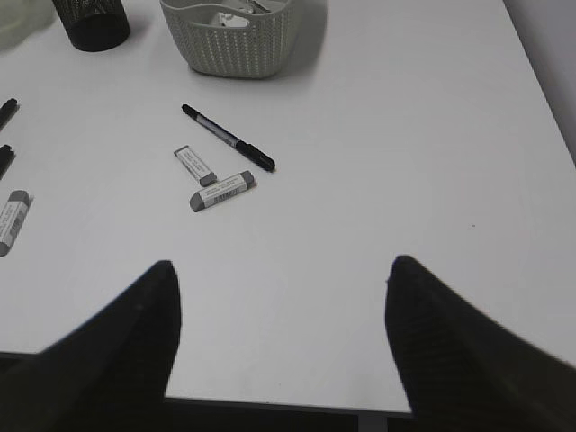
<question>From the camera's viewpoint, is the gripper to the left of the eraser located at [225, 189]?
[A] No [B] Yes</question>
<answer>A</answer>
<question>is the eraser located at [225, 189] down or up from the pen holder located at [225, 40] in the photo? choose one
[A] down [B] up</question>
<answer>A</answer>
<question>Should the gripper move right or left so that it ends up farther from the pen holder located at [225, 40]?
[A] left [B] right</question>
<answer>B</answer>
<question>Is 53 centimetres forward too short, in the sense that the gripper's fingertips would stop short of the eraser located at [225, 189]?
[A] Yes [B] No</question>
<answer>B</answer>
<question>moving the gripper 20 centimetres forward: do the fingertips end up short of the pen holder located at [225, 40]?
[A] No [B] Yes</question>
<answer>B</answer>
